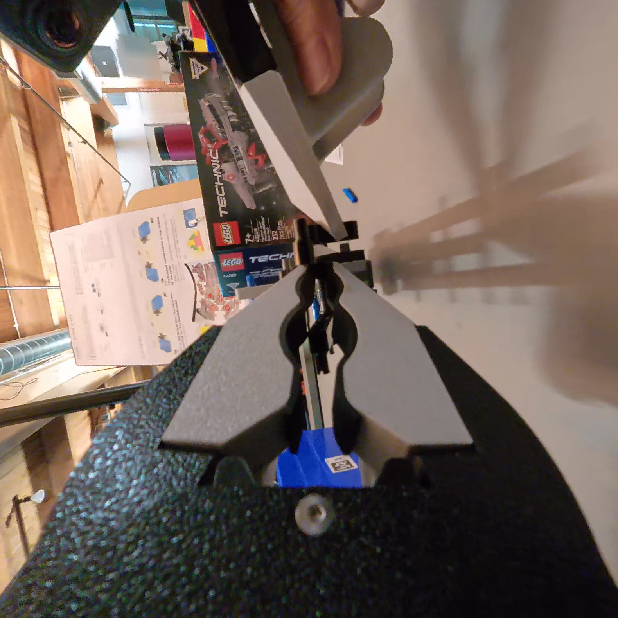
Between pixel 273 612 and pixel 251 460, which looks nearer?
pixel 273 612

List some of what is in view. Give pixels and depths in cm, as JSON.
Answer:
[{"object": "lego box", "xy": [234, 183], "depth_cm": 40.4}]

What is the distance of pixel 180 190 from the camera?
21.16 inches

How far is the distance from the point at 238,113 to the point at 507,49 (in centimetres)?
37.3

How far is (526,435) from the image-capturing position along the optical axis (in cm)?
6.6

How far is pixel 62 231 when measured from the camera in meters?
0.64

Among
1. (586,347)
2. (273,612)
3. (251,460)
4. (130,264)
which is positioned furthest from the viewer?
(130,264)

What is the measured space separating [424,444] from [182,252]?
1.840 ft

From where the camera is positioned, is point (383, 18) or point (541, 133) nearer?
point (541, 133)

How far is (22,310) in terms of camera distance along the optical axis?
12.614 feet

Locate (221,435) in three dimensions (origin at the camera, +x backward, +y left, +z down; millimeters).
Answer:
(-67, 18, 26)

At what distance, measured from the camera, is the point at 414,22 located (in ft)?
0.53

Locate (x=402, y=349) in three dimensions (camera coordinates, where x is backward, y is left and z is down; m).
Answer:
(-0.087, -0.026, 0.011)

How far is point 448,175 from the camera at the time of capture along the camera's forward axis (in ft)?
0.52

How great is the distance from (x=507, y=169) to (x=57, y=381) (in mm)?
4432

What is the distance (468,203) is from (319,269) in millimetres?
81

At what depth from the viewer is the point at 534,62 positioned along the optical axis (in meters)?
0.10

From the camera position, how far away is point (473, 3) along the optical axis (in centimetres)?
12.4
